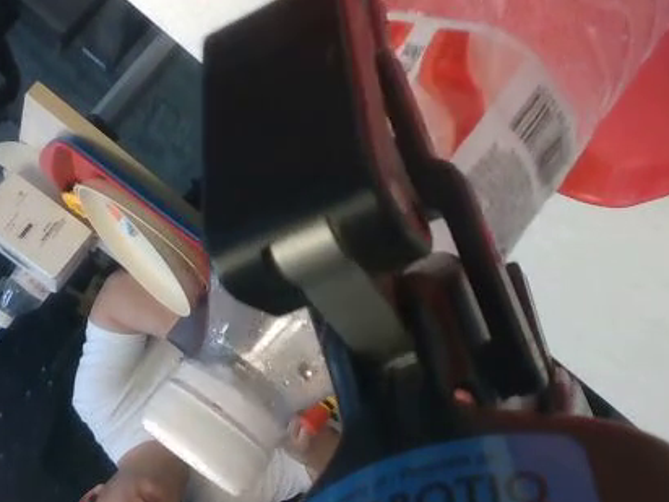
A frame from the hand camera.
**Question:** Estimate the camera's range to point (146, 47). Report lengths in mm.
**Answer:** About 1623 mm.

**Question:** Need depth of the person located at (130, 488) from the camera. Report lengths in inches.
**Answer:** About 72.9 in.

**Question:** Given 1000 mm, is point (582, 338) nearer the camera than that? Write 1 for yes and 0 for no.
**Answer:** 1

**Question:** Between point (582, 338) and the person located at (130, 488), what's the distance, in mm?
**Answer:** About 1381 mm.

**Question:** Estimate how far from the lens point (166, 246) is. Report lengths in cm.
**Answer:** About 124.1 cm.

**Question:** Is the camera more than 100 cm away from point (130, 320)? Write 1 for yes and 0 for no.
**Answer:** 1

